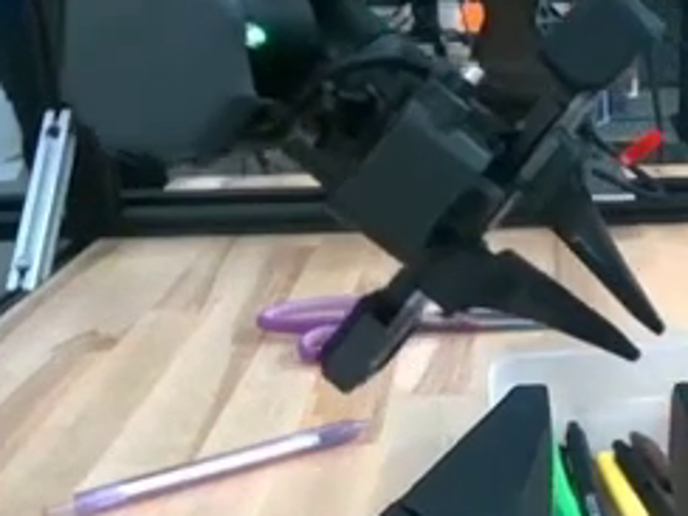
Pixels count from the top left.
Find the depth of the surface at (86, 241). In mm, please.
The depth is 855 mm.
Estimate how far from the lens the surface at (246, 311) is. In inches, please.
Approximately 26.1 in.
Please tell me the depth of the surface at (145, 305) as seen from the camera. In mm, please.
It's roughly 698 mm from the lens.
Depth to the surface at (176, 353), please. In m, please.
0.610 m, roughly.
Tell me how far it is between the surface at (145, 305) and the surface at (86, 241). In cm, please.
~18.3 cm
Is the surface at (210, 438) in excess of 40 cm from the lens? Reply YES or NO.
YES.
